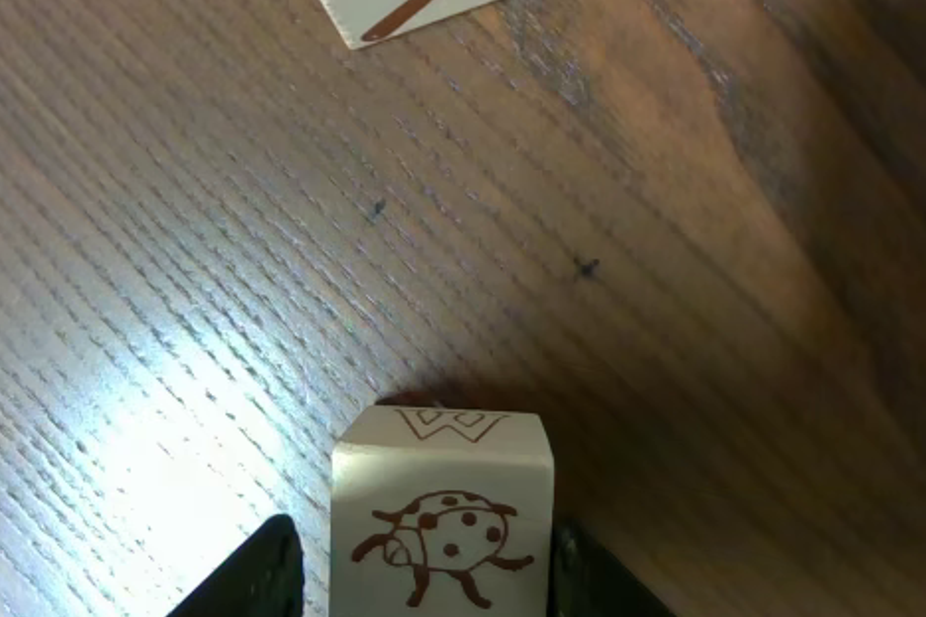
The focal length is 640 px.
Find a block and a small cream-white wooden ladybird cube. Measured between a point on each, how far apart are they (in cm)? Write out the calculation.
Block: pixel (365, 16), depth ≈ 10.7 cm
Small cream-white wooden ladybird cube: pixel (444, 481), depth ≈ 8.9 cm
Gap in the image plane ≈ 7.5 cm
Depth gap = 10.7 - 8.9 = 1.8 cm
Straight-line distance = √(gap in the image plane² + depth gap²) = √(7.5² + 1.8²) = 7.7 cm
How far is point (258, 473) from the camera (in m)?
0.12
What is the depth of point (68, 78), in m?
0.12
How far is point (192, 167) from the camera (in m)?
0.12
